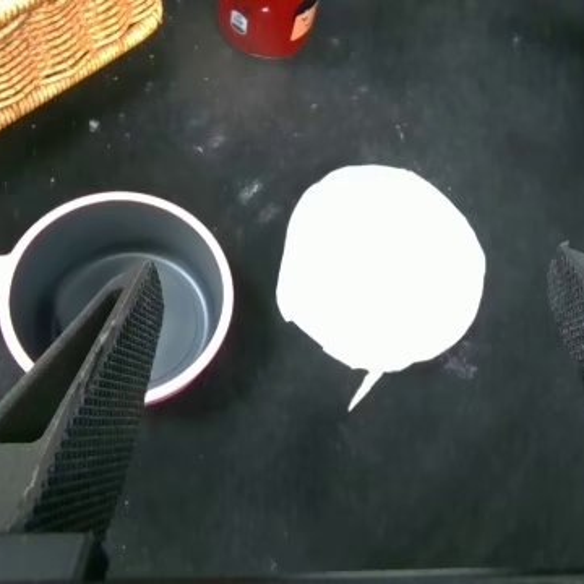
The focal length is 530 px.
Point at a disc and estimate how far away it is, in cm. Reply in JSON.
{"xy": [382, 266], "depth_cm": 25.8}
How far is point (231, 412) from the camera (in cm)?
25.0
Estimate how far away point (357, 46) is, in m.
0.337
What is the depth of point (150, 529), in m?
0.227
